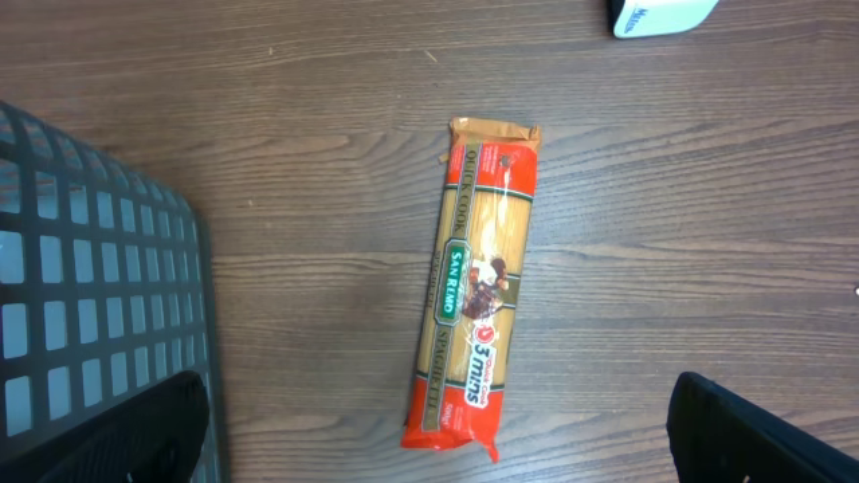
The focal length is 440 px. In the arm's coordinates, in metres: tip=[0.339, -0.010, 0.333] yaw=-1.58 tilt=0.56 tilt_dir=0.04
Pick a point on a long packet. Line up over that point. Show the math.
Long packet: pixel (475, 274)
Spot straight below the gripper: (439, 312)
Gap right in the picture ≈ 0.034 m
Gap up in the picture ≈ 0.036 m
Picture right, in the arm's axes = (cos(yaw), sin(yaw)) = (cos(-1.58), sin(-1.58)) = (-0.009, -1.000)
Picture up, in the arm's axes = (-sin(yaw), cos(yaw)) = (1.000, -0.009)
Move = gap right × picture right + gap up × picture up = 0.034 × (-0.009, -1.000) + 0.036 × (1.000, -0.009) = (0.036, -0.034) m
Target = tip + move = (0.339, -0.010) + (0.036, -0.034) = (0.375, -0.044) m
Distance to move = √(0.036² + (-0.034)²) = 0.050 m
Lined up to begin with (within 0.02 m)? 0.050 ≥ 0.02, so no
